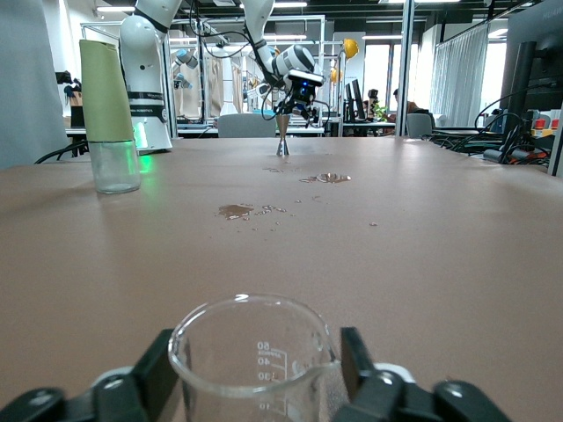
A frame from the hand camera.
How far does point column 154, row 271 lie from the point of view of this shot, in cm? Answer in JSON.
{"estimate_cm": 28.6}
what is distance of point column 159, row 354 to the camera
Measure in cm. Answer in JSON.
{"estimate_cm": 12.8}
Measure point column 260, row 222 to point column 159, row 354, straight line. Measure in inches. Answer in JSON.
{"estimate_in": 11.2}
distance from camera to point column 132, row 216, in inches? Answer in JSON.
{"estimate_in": 17.1}
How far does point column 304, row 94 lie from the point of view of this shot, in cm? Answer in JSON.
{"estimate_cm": 97.1}
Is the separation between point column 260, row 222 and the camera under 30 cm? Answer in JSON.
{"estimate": false}
